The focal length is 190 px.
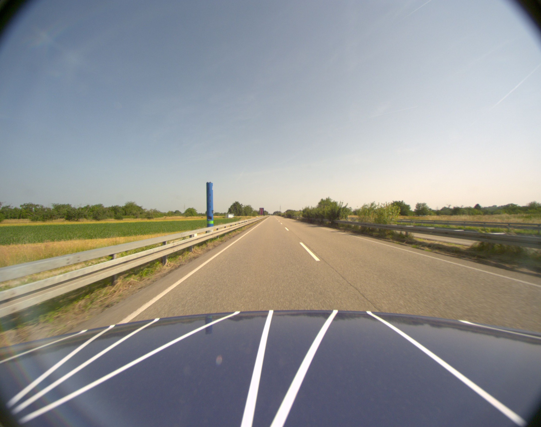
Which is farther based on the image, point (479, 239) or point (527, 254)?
point (479, 239)

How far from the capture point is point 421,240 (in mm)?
10854

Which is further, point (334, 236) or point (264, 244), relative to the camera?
point (334, 236)

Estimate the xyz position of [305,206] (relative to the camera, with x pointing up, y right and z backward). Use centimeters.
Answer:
(205, 750, -4202)

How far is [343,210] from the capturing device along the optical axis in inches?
811

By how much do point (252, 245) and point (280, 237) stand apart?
3.49 meters

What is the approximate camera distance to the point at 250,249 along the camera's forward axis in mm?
9294

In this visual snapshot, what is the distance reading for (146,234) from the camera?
94.8 feet

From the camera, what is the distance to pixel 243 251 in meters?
8.82

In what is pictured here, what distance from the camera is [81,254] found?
40.0ft

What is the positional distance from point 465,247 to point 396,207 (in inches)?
159

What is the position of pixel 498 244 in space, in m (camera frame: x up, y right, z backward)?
(-0.87, 6.92, -5.80)

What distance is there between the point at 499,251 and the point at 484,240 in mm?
523

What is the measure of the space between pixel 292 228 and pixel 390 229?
35.8 feet

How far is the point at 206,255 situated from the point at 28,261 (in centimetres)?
959

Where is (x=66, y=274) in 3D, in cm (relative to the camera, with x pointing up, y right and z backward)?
(-99, -344, -319)

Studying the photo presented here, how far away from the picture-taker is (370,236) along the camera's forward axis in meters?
13.0

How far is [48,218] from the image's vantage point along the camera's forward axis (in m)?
75.1

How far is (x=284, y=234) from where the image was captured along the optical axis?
15.4 m

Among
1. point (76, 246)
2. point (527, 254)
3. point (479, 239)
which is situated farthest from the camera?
point (76, 246)

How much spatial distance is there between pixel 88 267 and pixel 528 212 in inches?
2246

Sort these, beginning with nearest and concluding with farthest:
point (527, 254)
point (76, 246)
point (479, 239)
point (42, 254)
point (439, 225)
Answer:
point (527, 254), point (479, 239), point (42, 254), point (76, 246), point (439, 225)

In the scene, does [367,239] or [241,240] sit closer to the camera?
[367,239]
